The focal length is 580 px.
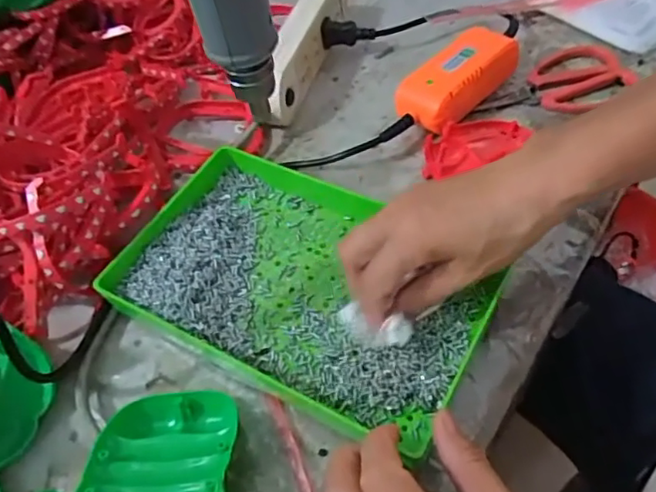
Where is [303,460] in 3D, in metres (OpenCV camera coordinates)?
(-0.014, 0.124, 0.345)

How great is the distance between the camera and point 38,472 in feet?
1.21

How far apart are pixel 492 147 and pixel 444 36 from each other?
179mm

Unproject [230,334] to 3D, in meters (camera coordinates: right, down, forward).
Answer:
(-0.063, 0.057, 0.385)

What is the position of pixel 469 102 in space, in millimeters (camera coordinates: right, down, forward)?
(119, -121, 481)

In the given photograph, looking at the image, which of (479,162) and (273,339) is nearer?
(273,339)

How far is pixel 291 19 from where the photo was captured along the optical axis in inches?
21.30

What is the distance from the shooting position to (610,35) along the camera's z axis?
532mm

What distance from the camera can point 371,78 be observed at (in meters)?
0.56

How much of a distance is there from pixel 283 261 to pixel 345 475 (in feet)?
0.56

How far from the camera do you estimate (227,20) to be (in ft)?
0.80

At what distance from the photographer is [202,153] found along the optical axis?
0.51 meters

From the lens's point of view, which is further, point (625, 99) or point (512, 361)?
point (512, 361)

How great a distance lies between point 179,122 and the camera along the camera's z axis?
0.56 m

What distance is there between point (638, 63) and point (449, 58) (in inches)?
7.21

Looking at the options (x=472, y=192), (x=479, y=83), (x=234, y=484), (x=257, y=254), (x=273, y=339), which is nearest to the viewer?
(x=472, y=192)

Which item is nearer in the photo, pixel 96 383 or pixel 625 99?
pixel 625 99

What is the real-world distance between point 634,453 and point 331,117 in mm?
369

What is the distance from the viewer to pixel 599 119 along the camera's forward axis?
0.32m

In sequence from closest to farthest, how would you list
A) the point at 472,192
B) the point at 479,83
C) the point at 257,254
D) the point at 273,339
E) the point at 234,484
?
the point at 472,192 → the point at 234,484 → the point at 273,339 → the point at 257,254 → the point at 479,83

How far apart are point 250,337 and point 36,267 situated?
0.469 ft

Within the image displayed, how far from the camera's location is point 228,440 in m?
0.33
